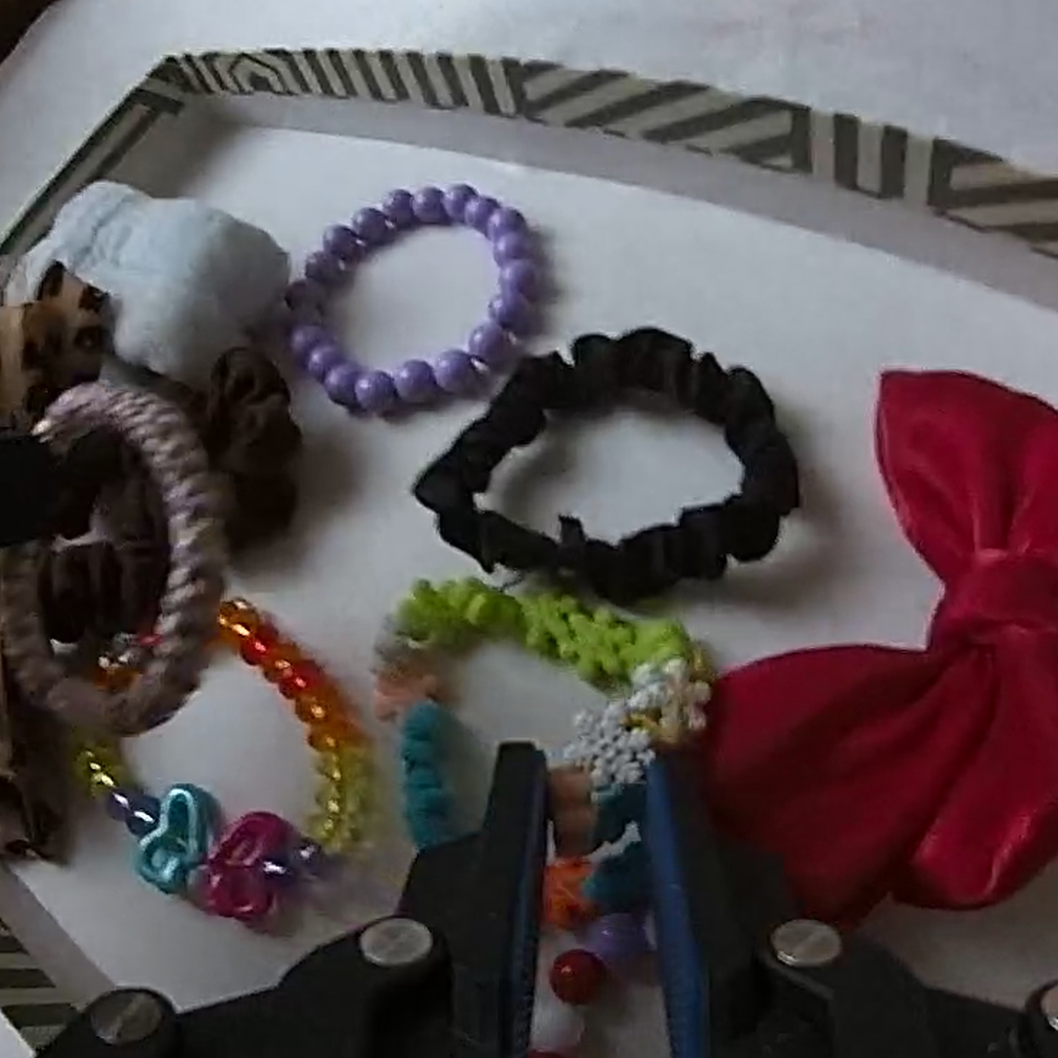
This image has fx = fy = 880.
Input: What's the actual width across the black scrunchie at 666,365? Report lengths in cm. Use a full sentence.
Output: To grasp the black scrunchie at 666,365, the gripper must open about 6.5 cm.
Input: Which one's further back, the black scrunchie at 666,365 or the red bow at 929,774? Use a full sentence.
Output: Of the pair the black scrunchie at 666,365 and the red bow at 929,774, the one farther out is the black scrunchie.
